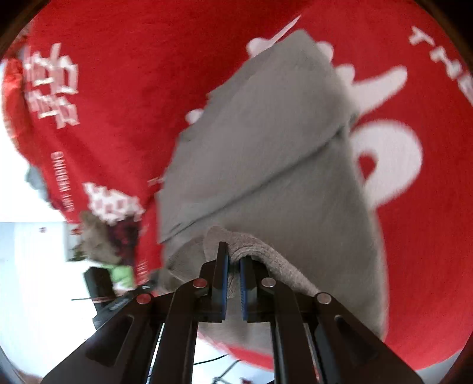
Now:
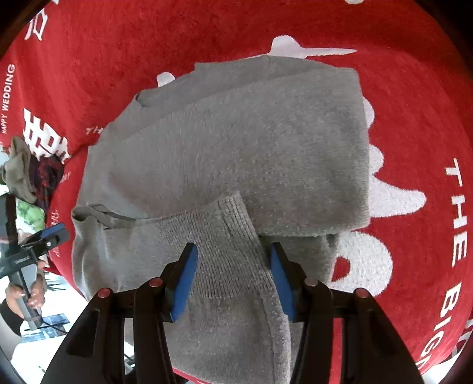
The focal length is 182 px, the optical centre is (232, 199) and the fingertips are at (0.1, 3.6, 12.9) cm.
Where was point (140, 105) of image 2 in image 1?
[186, 141]
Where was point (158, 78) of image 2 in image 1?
[188, 117]
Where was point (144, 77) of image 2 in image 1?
[176, 121]
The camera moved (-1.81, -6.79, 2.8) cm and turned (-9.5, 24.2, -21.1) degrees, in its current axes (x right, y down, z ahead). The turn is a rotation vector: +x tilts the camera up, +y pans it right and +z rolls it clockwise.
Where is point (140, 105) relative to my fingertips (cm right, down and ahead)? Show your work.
In image 1: (186, 141)
Lens distortion: too large to triangulate
Depth by eye: about 22.4 cm
Right of the camera: about -14.0 cm
Down from the camera: about -14.5 cm
Offset = (right, down, depth) - fingertips = (-14.0, -14.5, 22.4) - (0.1, 3.6, 12.9) = (-14.1, -18.1, 9.5) cm
If I closed now, would that point be between the fingertips? no
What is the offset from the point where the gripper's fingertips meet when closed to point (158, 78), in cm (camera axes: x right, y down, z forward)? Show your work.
In image 1: (188, 117)
Lens distortion: too large to triangulate
Depth by eye: about 20.2 cm
Right of the camera: about -10.5 cm
Down from the camera: about -17.4 cm
Offset = (right, down, depth) - fingertips = (-10.5, -17.4, 20.2) - (0.1, 3.6, 12.9) = (-10.6, -21.0, 7.3) cm
If I closed now, would that point be between the fingertips? no
